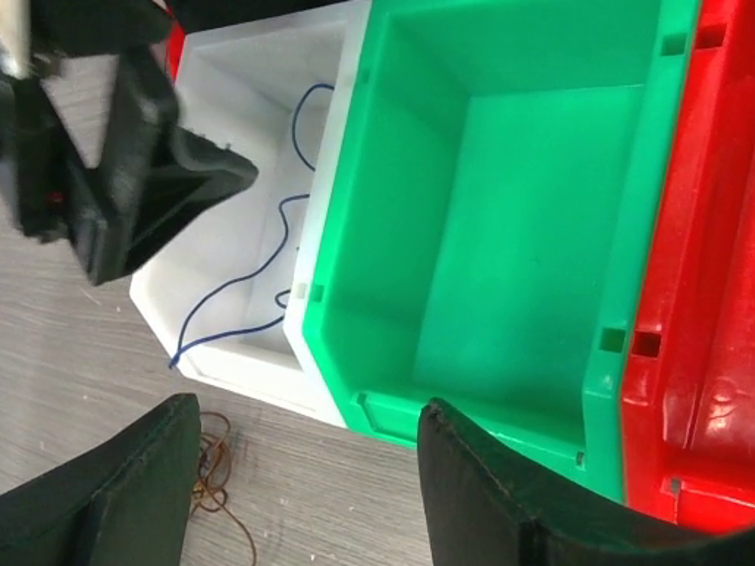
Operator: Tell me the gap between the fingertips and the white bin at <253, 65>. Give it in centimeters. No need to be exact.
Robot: The gap is 24 cm.
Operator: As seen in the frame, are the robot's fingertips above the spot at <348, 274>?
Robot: No.
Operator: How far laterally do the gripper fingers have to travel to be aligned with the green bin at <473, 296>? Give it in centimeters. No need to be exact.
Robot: 8 cm right, approximately.
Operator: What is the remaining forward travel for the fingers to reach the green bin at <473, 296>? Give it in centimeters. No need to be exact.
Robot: Roughly 12 cm ahead of the tips.
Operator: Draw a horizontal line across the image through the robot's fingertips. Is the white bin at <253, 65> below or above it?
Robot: In the image, the white bin at <253, 65> is above the robot's fingertips.
